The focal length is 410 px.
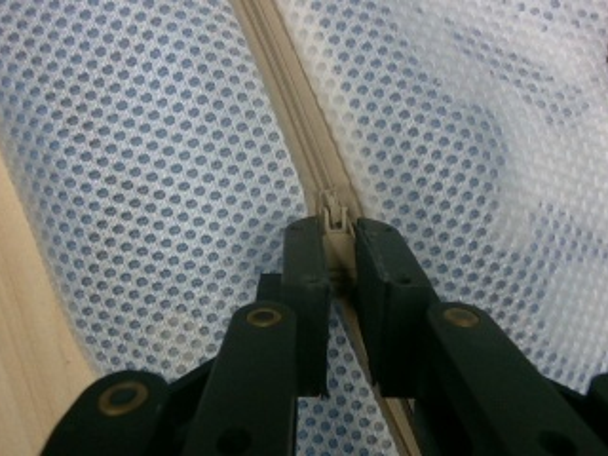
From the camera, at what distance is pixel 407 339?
0.072 metres

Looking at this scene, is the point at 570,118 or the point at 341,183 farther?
the point at 570,118

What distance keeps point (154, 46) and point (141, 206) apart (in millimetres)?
39

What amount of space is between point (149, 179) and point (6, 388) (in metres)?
0.080

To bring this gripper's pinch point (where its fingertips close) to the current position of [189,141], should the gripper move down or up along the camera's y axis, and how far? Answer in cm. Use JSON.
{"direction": "up", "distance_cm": 2.8}

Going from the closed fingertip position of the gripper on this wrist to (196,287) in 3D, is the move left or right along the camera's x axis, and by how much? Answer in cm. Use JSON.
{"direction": "left", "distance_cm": 3.4}

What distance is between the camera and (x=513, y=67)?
0.126 metres

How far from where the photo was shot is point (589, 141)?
129mm

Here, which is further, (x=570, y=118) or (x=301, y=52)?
(x=570, y=118)

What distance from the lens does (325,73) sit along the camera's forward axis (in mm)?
103

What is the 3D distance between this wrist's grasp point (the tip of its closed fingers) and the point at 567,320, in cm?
6.7

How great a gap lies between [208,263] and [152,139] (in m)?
0.033

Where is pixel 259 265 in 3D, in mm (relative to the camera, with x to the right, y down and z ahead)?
(-11, 9, 101)

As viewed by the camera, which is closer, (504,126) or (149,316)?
(149,316)

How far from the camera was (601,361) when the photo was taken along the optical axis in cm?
11.4

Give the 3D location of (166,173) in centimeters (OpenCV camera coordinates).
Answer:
(-3.3, -1.3, 10.0)

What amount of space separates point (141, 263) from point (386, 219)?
0.061 meters

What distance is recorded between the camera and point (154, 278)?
0.325 feet

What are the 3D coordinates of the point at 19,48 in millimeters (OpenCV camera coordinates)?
(-81, -51, 116)

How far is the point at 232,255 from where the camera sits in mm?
100

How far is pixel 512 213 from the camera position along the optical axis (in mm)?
108

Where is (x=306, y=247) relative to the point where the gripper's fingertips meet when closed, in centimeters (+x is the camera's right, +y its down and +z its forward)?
(-0.8, -0.2, -2.9)

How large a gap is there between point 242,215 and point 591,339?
10.1 cm

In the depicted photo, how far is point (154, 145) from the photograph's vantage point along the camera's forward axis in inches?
3.93

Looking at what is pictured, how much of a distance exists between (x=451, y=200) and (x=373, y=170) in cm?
2.1
